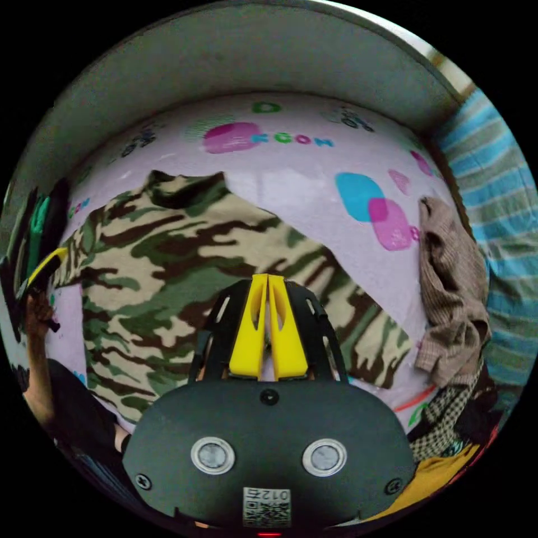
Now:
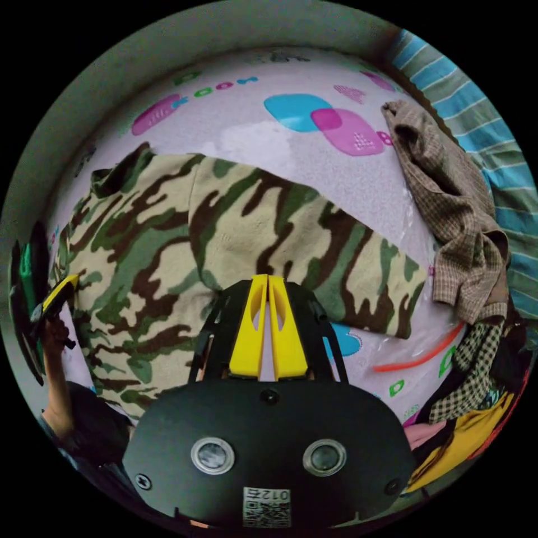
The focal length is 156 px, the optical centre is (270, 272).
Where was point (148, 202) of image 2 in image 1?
[215, 238]
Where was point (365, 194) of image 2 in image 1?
[385, 282]
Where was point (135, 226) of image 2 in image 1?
[195, 256]
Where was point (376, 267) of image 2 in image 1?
[379, 336]
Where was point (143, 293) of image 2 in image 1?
[193, 323]
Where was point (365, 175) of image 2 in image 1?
[389, 266]
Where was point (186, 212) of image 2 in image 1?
[254, 267]
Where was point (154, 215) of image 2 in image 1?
[220, 256]
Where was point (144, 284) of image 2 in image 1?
[197, 316]
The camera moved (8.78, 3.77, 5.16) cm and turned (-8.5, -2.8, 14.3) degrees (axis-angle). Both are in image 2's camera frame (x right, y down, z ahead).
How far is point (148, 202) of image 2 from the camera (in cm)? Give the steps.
In image 1: (215, 238)
Lens distortion: too large to triangulate
Depth ≈ 16.9 cm
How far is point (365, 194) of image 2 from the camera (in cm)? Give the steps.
In image 1: (385, 282)
Lens distortion: too large to triangulate
Depth ≈ 18.2 cm
